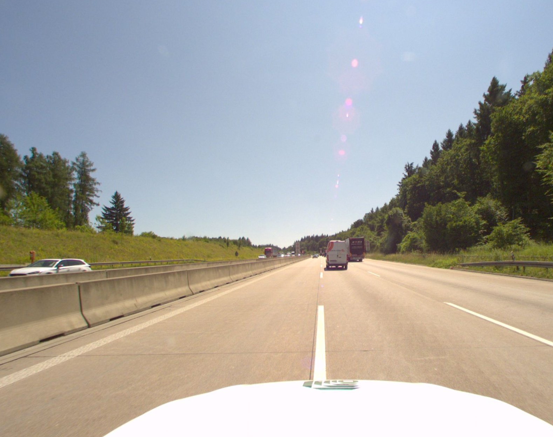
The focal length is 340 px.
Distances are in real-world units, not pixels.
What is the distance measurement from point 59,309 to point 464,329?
8.08 metres

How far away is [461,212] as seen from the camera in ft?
132

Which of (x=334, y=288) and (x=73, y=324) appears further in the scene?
(x=334, y=288)

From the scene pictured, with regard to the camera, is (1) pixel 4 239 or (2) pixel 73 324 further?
(1) pixel 4 239

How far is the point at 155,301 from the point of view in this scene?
36.4ft

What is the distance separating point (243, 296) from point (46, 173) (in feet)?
249

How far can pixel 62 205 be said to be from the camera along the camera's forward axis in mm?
87249

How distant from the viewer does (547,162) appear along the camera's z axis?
2374cm

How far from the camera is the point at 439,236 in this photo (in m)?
41.7

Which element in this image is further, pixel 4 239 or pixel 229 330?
pixel 4 239

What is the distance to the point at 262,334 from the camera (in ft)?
21.1

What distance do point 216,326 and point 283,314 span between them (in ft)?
5.95

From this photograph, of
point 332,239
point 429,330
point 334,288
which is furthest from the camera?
point 332,239

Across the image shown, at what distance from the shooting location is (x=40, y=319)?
7.02 meters

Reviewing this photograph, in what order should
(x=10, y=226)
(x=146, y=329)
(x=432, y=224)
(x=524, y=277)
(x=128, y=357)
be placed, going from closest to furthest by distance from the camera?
(x=128, y=357), (x=146, y=329), (x=524, y=277), (x=432, y=224), (x=10, y=226)

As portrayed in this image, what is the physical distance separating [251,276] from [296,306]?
50.1 ft

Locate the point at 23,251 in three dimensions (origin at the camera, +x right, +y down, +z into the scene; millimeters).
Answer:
(-25838, 3677, 39709)

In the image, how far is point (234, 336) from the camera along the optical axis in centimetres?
632

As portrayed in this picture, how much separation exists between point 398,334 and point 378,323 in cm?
99

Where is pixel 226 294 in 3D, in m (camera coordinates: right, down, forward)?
(-1.87, 2.97, 13.65)

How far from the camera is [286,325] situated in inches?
277

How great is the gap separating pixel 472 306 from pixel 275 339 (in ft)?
18.7

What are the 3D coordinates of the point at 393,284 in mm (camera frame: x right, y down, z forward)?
(5403, 2984, 14770)
